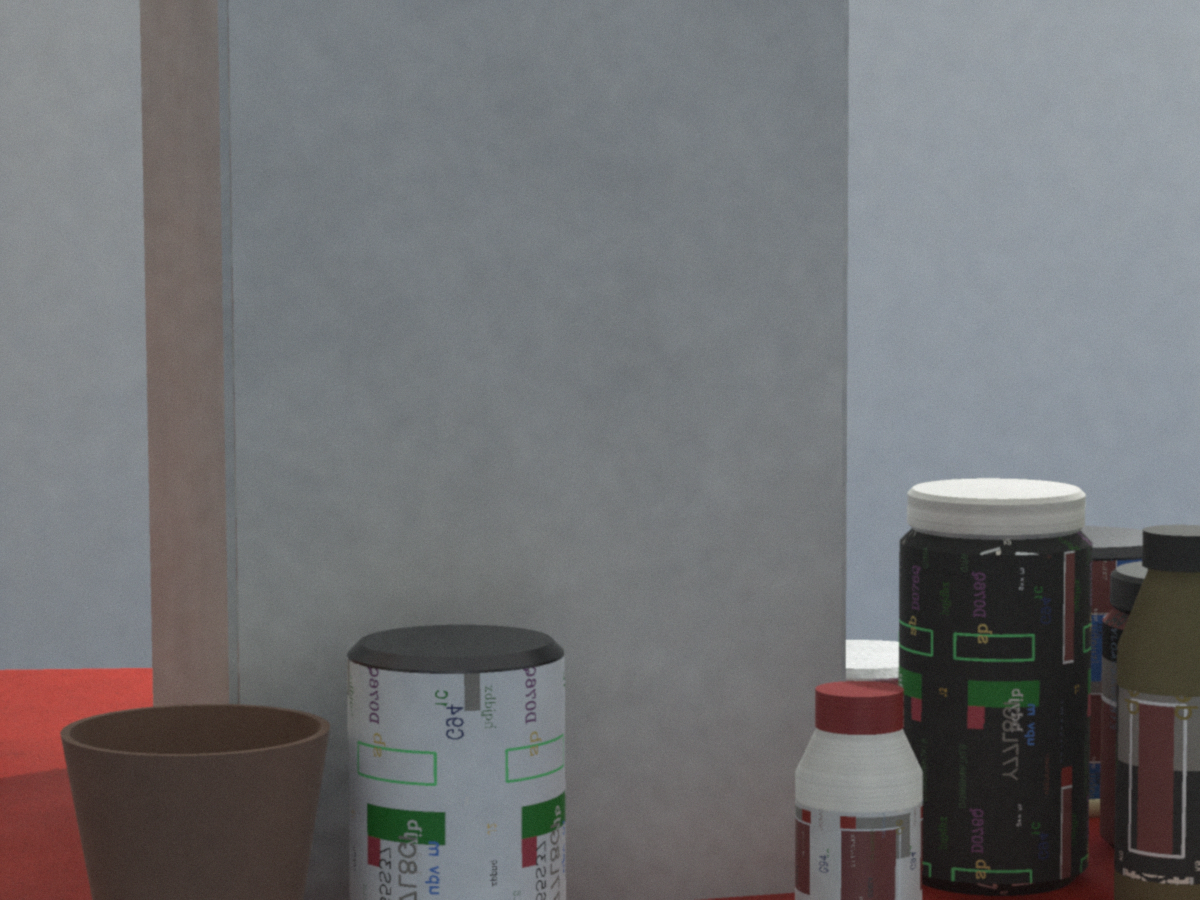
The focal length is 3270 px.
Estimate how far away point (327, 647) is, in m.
1.16
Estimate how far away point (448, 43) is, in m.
1.15
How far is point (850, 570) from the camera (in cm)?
469.0
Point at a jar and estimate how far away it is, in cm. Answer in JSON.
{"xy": [998, 681], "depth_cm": 119.1}
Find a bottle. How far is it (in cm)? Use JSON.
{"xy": [858, 799], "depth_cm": 109.4}
